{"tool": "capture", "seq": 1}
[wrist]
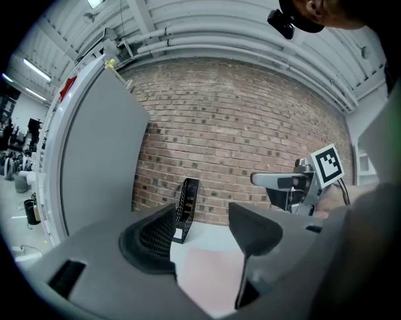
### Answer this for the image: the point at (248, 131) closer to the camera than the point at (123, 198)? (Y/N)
N.

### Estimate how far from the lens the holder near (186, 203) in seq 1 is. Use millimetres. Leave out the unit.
625

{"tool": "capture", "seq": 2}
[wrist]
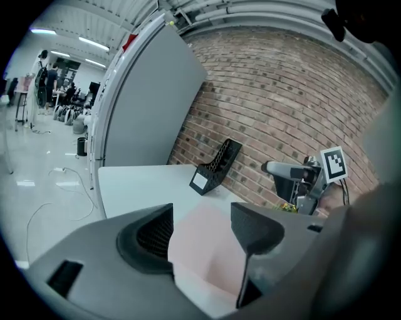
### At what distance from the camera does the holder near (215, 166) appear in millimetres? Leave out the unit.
611

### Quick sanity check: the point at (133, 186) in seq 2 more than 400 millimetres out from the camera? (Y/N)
N.

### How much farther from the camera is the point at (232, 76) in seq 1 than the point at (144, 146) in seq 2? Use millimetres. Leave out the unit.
217

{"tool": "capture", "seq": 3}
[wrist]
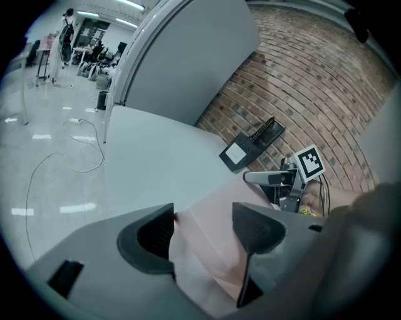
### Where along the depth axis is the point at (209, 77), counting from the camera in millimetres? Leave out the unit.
444

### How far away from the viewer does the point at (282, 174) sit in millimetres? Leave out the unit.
160

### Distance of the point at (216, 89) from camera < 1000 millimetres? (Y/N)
Y.

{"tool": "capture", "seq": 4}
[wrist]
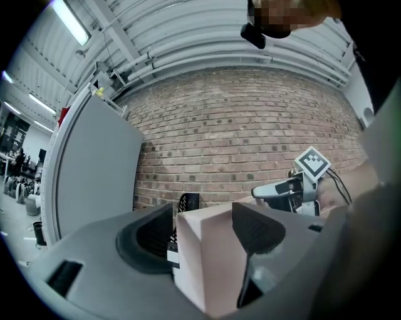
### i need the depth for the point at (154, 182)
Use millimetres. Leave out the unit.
645

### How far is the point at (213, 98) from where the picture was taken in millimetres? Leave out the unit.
760

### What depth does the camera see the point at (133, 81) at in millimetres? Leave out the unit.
980

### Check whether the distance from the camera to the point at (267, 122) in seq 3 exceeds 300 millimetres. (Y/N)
Y.

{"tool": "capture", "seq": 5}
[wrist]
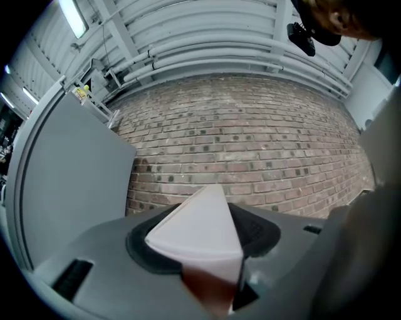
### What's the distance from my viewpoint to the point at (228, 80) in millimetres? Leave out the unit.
804

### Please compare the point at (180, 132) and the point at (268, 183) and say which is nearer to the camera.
point at (268, 183)

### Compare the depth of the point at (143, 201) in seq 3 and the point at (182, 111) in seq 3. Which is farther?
point at (182, 111) in seq 3

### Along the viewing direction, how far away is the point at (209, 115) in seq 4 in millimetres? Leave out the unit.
712

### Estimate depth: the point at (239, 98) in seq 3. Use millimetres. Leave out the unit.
549

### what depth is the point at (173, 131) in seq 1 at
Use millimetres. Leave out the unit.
716

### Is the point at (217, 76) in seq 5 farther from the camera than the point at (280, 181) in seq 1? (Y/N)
Y.

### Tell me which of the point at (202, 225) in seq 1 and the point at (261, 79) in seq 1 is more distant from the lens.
point at (261, 79) in seq 1

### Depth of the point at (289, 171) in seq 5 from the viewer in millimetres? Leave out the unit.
420

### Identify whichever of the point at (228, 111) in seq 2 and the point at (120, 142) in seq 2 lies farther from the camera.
point at (228, 111) in seq 2

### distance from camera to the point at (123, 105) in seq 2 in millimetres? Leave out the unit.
346

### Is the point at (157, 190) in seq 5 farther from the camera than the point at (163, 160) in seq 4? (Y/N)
N.

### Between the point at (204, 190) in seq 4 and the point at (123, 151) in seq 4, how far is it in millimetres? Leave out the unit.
581

